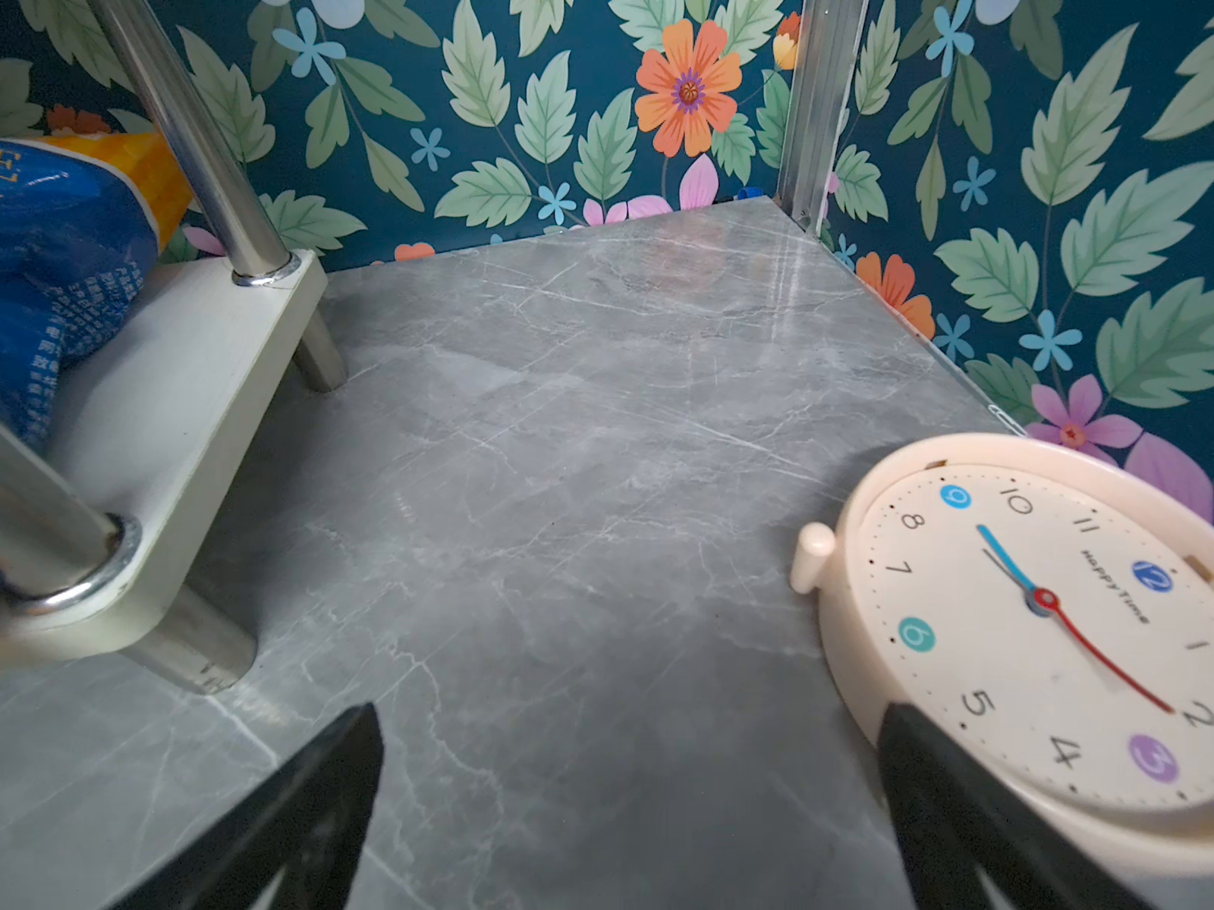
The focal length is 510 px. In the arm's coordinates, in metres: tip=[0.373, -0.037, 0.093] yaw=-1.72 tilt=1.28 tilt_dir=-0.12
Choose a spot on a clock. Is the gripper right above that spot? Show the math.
Clock: at (1035, 601)
Going straight down, the gripper lands at: (641, 832)
Error right in the image ~ 0.124 m
Error up in the image ~ 0.046 m
Image right, in the arm's axes = (cos(yaw), sin(yaw)) = (cos(-1.72), sin(-1.72)) = (-0.149, -0.989)
Image up, in the arm's axes = (-sin(yaw), cos(yaw)) = (0.989, -0.149)
Move = error right * image right + error up * image up = 0.124 * (-0.149, -0.989) + 0.046 * (0.989, -0.149) = (0.027, -0.129) m
New position = tip + move = (0.373, -0.037) + (0.027, -0.129) = (0.400, -0.166) m
Length of the move = sqrt(0.027**2 + (-0.129)**2) = 0.132 m
Lined up (within 0.02 m)? 0.132 >= 0.02, so no
